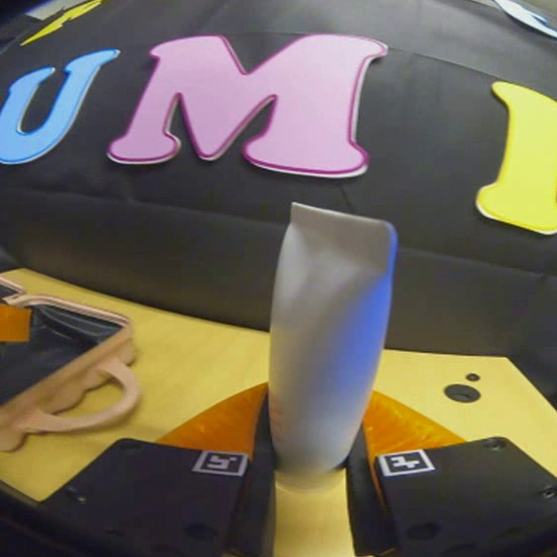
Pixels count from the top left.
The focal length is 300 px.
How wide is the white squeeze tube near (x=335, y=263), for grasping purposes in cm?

about 2.9 cm

